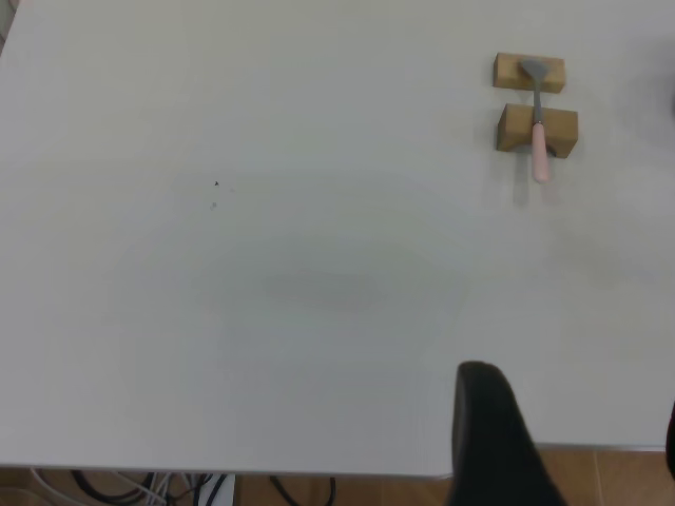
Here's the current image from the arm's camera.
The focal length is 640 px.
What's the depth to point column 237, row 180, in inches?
22 in
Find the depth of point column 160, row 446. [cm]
46 cm
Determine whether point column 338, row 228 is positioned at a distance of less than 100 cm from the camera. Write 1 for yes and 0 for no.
1
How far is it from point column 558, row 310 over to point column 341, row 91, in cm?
28 cm
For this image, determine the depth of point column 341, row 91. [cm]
61 cm
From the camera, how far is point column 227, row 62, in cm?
63 cm
